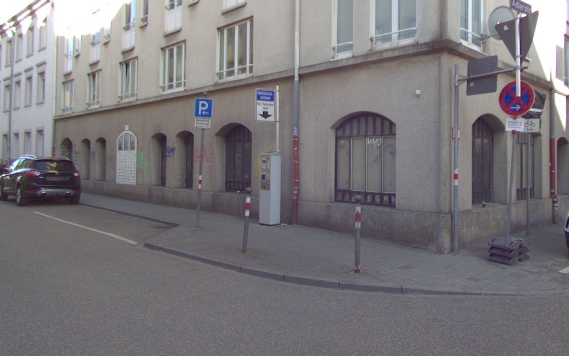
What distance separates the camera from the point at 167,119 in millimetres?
14568

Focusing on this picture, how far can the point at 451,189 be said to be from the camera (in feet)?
24.2

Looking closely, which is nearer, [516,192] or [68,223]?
[516,192]

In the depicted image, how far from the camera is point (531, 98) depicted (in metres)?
6.51

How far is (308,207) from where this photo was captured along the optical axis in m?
9.75

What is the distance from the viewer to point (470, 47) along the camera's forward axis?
756 cm

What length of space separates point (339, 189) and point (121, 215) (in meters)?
7.53

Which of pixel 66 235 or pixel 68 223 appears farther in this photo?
pixel 68 223

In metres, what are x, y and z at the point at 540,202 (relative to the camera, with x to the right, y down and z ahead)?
(6.31, 0.60, 10.12)

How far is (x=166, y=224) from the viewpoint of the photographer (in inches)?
455

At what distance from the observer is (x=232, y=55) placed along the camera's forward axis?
13.6 m

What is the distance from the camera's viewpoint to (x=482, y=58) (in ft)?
25.8

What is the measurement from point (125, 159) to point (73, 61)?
767 cm

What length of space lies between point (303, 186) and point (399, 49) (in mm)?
3737

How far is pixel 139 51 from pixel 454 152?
41.6 feet

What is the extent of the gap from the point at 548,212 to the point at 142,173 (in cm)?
1293

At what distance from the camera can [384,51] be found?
8039 mm

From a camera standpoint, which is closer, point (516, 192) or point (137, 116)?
point (516, 192)

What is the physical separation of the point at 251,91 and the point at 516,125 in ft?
21.4

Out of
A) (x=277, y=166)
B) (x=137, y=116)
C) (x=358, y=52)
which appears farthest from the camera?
(x=137, y=116)

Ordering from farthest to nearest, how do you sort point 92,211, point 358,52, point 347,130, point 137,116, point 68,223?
point 137,116 → point 92,211 → point 68,223 → point 347,130 → point 358,52

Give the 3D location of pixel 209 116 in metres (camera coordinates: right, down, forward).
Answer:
(-1.67, -1.33, 9.79)

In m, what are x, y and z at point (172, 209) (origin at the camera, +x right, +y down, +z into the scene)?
(-3.44, 0.95, 13.96)
